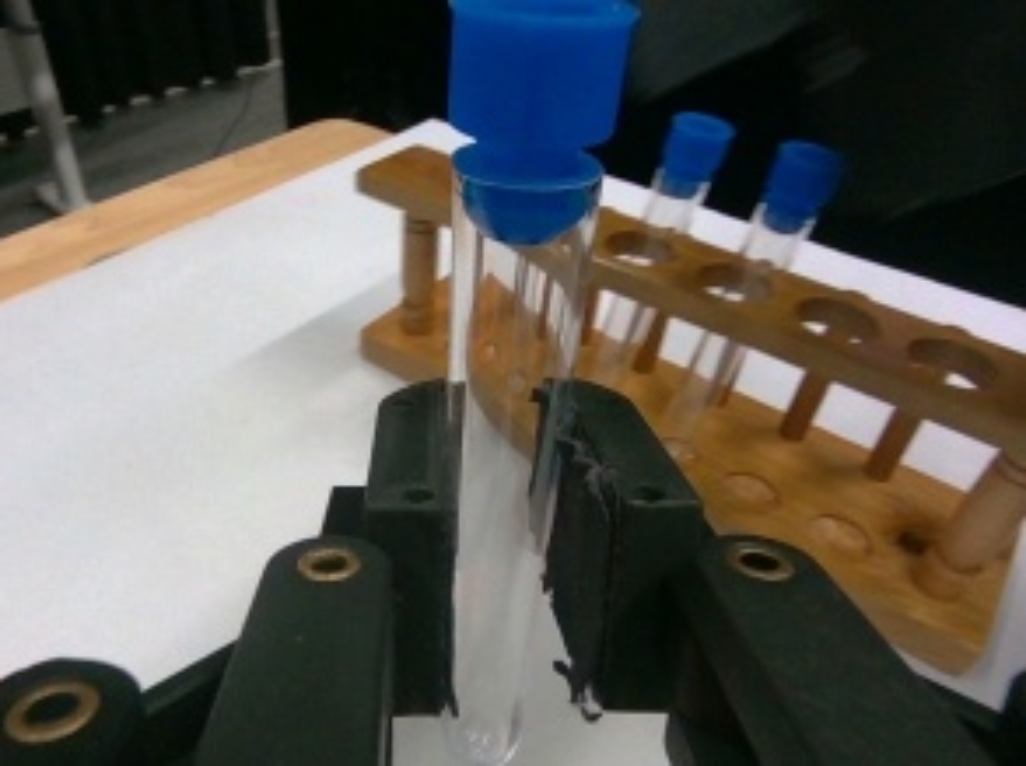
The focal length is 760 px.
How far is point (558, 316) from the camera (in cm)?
6.8
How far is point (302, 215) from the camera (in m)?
0.429
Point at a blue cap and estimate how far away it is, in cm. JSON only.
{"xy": [807, 169], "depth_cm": 19.3}
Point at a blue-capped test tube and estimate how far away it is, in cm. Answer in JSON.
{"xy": [537, 50], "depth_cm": 5.5}
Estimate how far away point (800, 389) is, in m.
0.266
